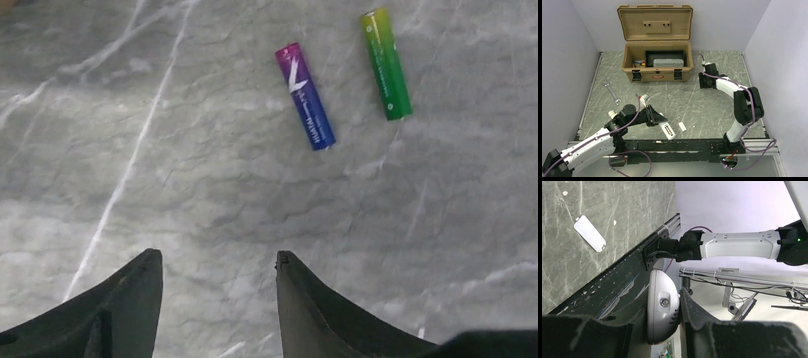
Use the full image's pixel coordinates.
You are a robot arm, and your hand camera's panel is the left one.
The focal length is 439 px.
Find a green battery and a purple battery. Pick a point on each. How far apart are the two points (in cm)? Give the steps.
Green battery: at (385, 63), depth ≈ 16.9 cm
Purple battery: at (306, 96), depth ≈ 17.4 cm
Difference across the image ≈ 3.3 cm
Depth difference = 17.4 − 16.9 = 0.5 cm
Straight-line distance = √(difference across the image² + depth difference²) = √(3.3² + 0.5²) = 3.3 cm
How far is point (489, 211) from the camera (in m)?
0.189
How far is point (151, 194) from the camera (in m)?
0.193
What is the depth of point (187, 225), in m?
0.196
